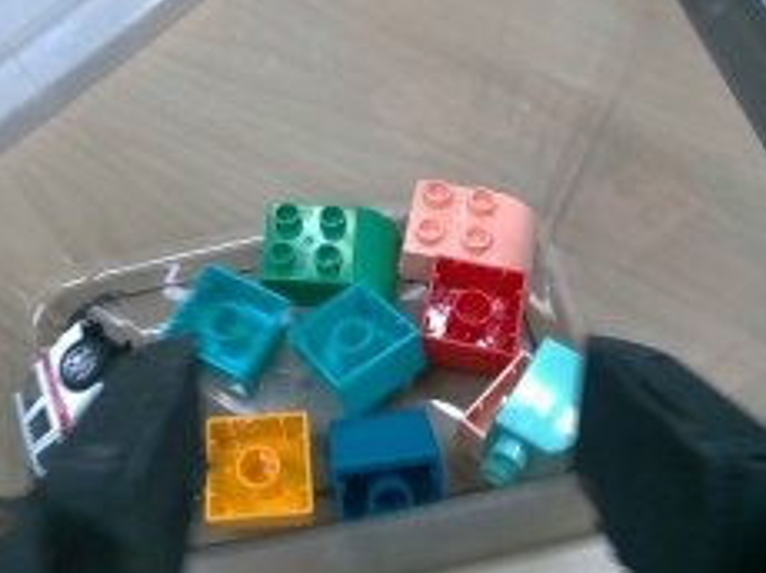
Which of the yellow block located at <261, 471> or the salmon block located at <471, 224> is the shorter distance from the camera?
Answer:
yellow block
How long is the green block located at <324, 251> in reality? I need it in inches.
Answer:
1.9
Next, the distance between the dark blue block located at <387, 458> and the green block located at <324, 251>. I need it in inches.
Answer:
3.1
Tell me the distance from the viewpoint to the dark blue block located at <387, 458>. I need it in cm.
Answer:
21.0
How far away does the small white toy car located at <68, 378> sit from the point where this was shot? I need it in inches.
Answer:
8.5
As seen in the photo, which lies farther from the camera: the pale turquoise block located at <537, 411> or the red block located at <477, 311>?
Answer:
red block
